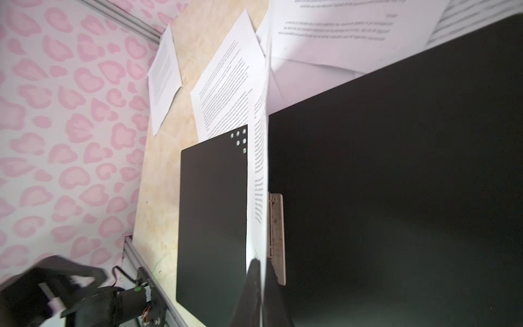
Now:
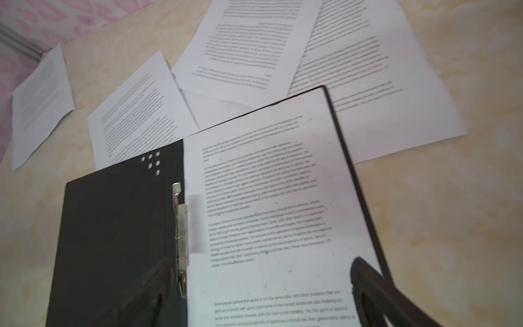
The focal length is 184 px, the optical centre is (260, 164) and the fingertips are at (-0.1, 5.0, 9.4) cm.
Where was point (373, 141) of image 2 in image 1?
out of view
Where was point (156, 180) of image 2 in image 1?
[244, 157]
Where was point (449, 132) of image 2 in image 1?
out of view
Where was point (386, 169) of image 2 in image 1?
out of view
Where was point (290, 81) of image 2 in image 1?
[437, 18]
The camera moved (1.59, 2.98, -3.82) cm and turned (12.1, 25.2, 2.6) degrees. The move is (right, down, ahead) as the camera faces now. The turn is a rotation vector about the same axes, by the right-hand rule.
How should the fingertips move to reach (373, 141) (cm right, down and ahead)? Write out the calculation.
Same point in image 1: out of view, so can't triangulate
Depth by eye ≈ 19.8 cm
Right of the camera ≈ 12.3 cm
Down from the camera ≈ -2.3 cm
Offset = (right, down, depth) - fingertips = (12.3, -2.3, 19.8) - (-0.1, 5.0, 9.4) = (12.4, -7.3, 10.4) cm
Would closing now pinch that exact spot? no
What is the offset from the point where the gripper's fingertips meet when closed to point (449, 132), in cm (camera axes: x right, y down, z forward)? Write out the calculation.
Same point in image 1: out of view, so can't triangulate
Depth by eye ≈ 17.8 cm
Right of the camera ≈ 18.5 cm
Down from the camera ≈ -2.9 cm
Offset = (right, down, depth) - fingertips = (18.5, -2.9, 17.8) - (-0.1, 5.0, 9.4) = (18.6, -7.9, 8.4) cm
Would closing now pinch that exact spot? no
